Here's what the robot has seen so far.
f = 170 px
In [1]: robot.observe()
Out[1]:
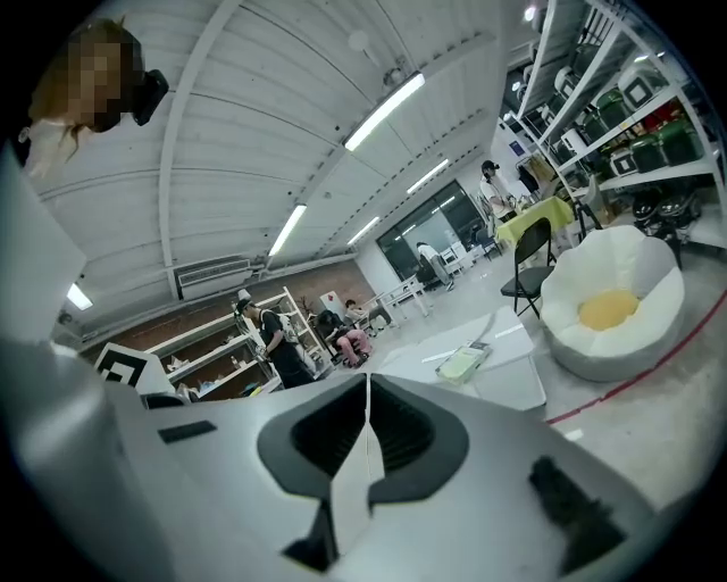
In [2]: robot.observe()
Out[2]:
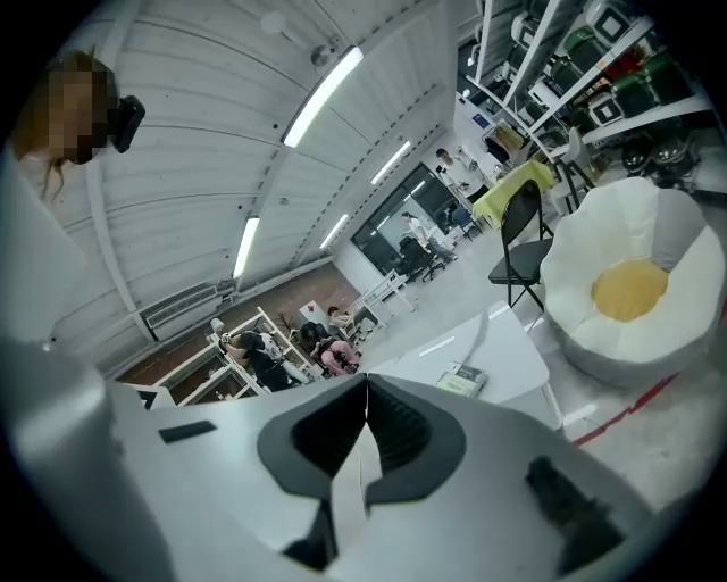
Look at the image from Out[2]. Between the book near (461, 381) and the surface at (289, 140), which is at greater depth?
the surface at (289, 140)
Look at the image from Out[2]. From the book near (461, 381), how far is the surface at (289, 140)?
approximately 2.4 meters
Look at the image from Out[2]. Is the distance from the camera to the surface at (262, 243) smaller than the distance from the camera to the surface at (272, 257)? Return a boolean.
true
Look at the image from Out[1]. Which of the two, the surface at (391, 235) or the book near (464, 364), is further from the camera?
the surface at (391, 235)
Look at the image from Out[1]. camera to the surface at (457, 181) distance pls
approximately 4.1 meters
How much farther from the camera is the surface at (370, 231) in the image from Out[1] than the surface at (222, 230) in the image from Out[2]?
3.1 meters
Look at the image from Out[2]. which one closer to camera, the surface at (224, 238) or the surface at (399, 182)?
the surface at (224, 238)
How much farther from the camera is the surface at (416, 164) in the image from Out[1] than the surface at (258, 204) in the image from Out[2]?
1.2 meters
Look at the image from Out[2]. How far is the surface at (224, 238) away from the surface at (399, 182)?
approximately 4.3 meters
